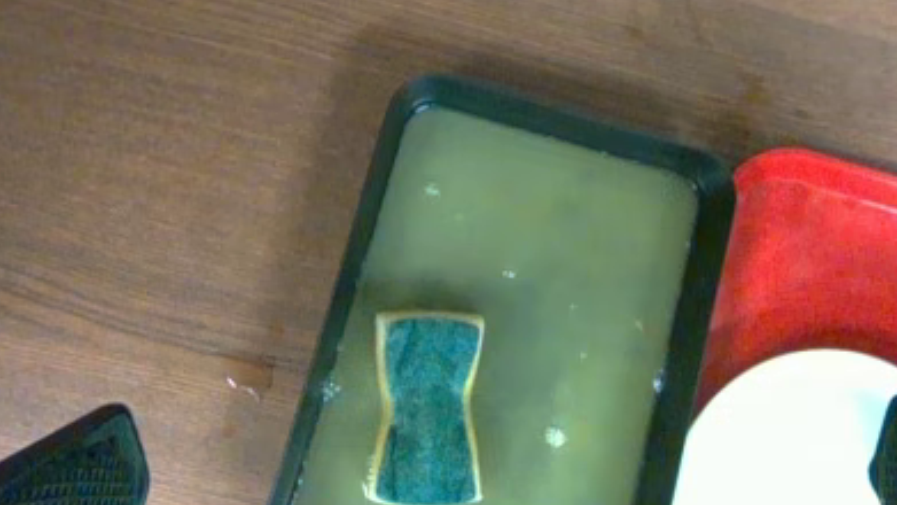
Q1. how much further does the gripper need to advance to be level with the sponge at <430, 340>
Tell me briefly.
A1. 9.0 inches or so.

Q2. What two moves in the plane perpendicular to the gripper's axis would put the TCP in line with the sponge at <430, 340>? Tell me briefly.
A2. Move the gripper 1.7 inches left and 6.5 inches down.

